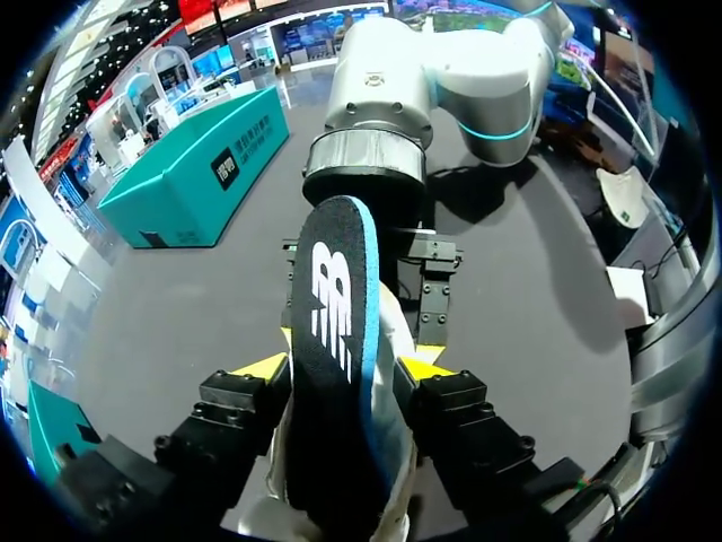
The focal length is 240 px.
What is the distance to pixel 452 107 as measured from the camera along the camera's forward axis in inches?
7.46

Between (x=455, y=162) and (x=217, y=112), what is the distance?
58.3 centimetres

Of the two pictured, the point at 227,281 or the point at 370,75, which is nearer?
the point at 370,75

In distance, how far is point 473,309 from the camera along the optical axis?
219 mm

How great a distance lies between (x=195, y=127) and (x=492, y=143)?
2.324 ft

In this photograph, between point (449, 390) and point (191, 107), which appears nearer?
point (449, 390)

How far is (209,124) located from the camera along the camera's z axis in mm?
475

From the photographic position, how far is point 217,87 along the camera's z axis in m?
3.376

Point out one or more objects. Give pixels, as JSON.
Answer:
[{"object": "large white logo", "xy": [331, 295]}, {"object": "dark insole", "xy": [333, 339]}]

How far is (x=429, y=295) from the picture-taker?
0.159 m

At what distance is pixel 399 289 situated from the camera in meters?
0.244

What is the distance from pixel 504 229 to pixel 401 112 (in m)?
0.217

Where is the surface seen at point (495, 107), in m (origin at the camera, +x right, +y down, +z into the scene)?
(0.134, -0.153, 0.156)

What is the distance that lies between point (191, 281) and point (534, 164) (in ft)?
2.170

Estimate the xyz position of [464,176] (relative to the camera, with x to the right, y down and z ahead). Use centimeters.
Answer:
(18.2, -15.3, 34.1)

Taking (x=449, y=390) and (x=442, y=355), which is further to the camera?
(x=442, y=355)

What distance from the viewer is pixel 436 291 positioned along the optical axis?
6.26 inches

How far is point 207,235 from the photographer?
301 mm
